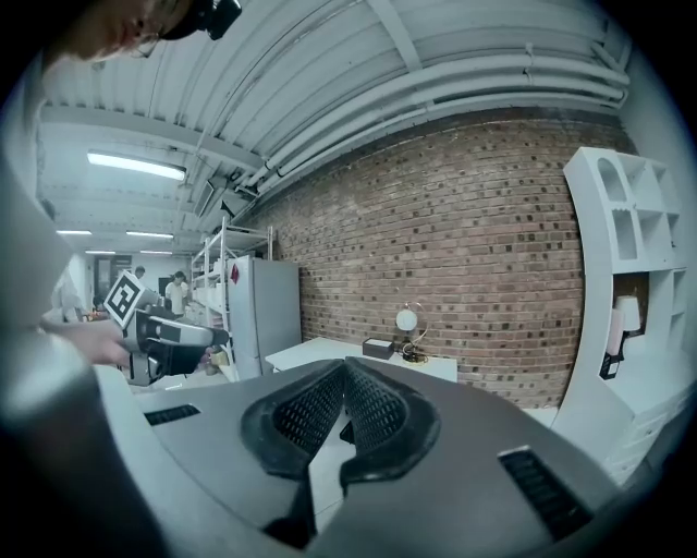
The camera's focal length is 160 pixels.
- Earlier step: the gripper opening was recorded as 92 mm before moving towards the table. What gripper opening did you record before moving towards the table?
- The recorded gripper opening was 92 mm.
- For this image, is the desk at (327,352) less than 2 m away from the camera? (Y/N)
- Y
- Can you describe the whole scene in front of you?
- You are in a large indoor workspace with a corrugated ceiling, exposed pipes and strip lights. A brick wall runs across the back, with a fridge, a table holding a lamp and a box, and a white shelving unit along it. A person is close by on the left with a device carrying a square black and white marker, and other people are further back.
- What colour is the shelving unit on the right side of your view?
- The shelving unit is white.
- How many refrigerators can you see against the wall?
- Just one.
- Give an estimate of the distance between the spot at (225,149) and the desk at (327,352).
- 2.32 m
